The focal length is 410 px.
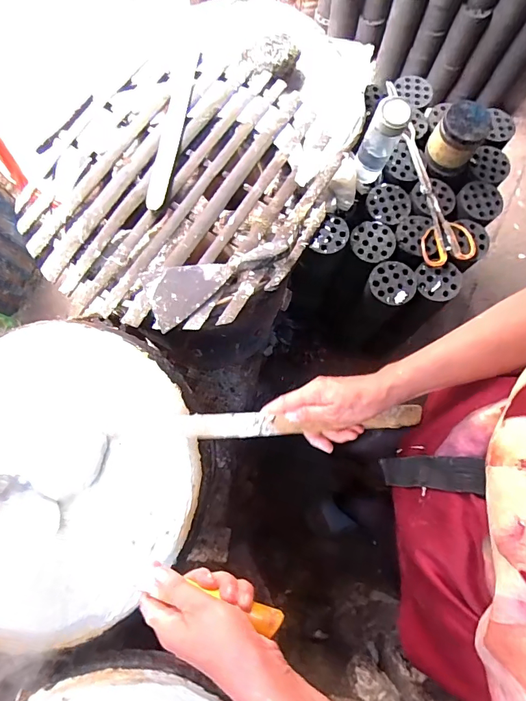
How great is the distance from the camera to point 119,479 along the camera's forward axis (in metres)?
0.496

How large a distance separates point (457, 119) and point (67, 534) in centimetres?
104.7

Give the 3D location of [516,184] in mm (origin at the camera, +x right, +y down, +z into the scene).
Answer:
(1052, -688, 1692)

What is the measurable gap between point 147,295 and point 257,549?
95.1cm

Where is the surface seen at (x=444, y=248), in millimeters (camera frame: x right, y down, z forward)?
(400, -224, 898)

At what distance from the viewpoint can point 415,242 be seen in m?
0.905

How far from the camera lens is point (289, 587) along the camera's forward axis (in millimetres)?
1216

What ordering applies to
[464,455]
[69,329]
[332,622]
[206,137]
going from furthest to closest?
1. [332,622]
2. [206,137]
3. [69,329]
4. [464,455]

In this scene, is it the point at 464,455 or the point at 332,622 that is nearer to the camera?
the point at 464,455

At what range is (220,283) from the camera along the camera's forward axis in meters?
0.590

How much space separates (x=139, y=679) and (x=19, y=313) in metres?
1.463

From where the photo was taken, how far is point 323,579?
4.069 feet

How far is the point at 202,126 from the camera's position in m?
0.708

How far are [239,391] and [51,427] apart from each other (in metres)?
0.601

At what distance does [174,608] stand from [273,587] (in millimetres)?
975

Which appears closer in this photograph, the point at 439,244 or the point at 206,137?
the point at 206,137

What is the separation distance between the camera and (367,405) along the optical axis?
0.464 meters

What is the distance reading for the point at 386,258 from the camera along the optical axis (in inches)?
35.32

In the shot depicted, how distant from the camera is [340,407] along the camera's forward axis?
0.468 meters

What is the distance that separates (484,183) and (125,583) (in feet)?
3.515

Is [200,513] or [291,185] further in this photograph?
[291,185]

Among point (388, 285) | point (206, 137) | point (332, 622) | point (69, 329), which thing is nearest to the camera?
point (69, 329)

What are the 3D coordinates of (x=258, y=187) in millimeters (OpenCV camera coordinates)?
(-8, -261, 651)
